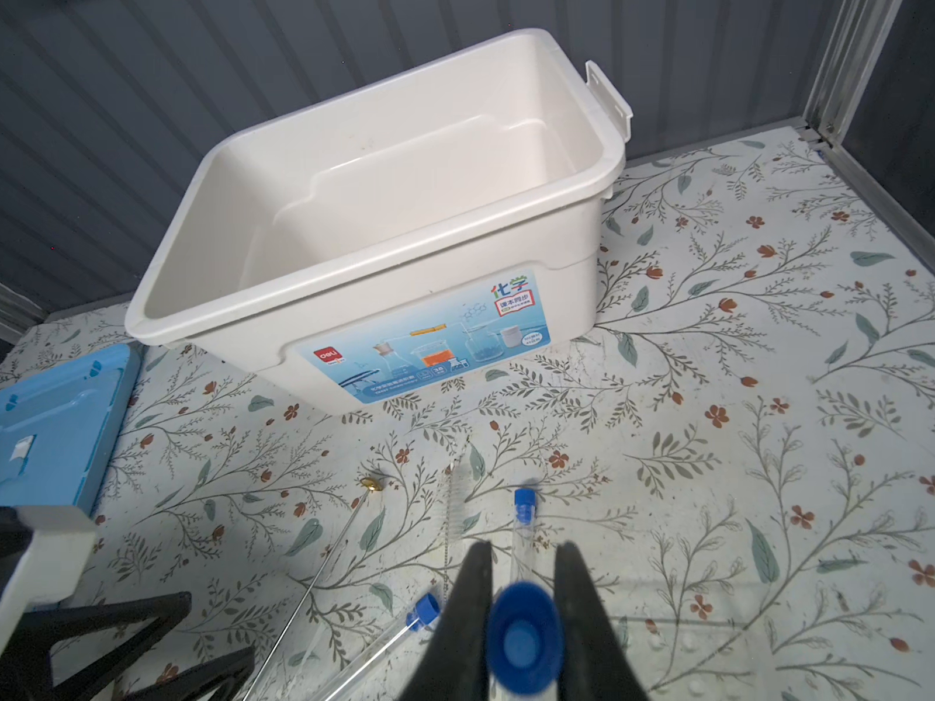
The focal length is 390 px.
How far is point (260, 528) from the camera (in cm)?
33.9
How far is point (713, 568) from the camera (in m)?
0.25
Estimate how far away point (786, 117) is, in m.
0.51
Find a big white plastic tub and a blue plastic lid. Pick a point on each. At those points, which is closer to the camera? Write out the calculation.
Big white plastic tub: at (377, 254), depth ≈ 22.2 cm
Blue plastic lid: at (525, 626), depth ≈ 7.2 cm
Compare the depths: 7.2 < 22.2
Closer: blue plastic lid
